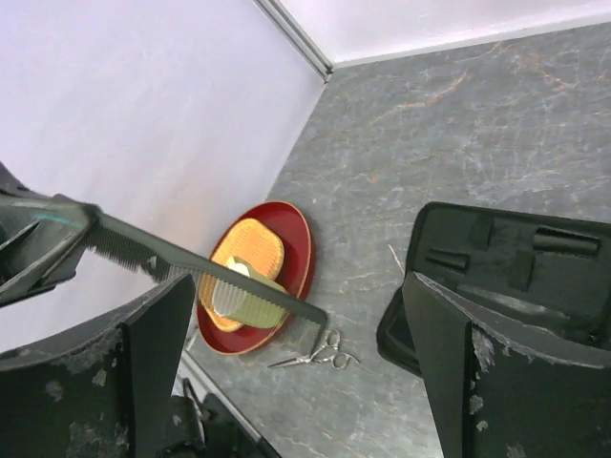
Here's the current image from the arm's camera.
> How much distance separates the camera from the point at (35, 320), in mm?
649 mm
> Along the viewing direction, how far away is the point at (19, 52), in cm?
56.3 cm
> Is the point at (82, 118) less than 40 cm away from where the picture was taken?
nope
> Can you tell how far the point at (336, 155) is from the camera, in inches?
28.3 in
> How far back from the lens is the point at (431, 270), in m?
0.474 m
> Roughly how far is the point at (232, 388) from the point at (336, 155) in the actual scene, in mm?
461 mm
